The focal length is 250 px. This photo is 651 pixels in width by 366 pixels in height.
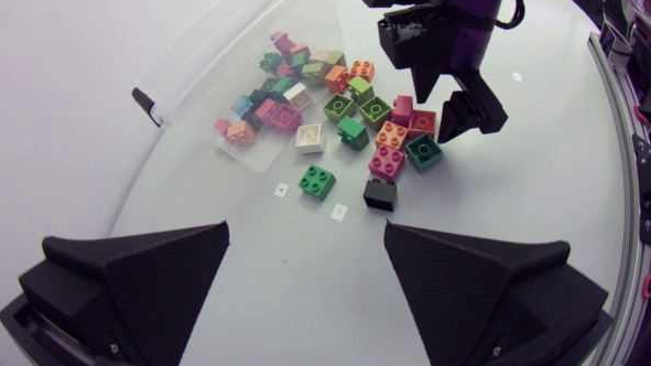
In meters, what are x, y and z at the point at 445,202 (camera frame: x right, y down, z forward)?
(0.132, 0.023, 0.253)

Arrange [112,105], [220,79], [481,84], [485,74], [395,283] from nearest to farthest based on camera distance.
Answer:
1. [481,84]
2. [220,79]
3. [395,283]
4. [485,74]
5. [112,105]

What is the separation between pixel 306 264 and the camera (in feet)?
0.893

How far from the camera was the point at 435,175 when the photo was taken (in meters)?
0.268

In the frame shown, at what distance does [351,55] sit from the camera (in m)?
0.388

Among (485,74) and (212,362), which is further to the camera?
(485,74)

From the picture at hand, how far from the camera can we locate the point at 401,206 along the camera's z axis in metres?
0.267

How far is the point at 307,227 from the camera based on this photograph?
0.290 meters

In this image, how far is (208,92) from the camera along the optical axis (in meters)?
0.200

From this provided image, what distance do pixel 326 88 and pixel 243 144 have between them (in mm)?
160

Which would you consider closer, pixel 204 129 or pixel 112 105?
pixel 204 129

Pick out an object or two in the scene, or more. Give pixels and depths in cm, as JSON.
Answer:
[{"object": "container", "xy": [217, 61], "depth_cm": 18.4}]

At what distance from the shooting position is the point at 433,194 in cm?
26.1

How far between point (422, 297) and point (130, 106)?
1.930ft

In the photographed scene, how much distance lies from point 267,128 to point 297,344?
260 millimetres

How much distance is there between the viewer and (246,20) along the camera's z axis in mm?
338

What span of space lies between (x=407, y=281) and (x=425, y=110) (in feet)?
0.793

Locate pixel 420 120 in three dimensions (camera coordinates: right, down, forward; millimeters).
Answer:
(115, -73, 278)
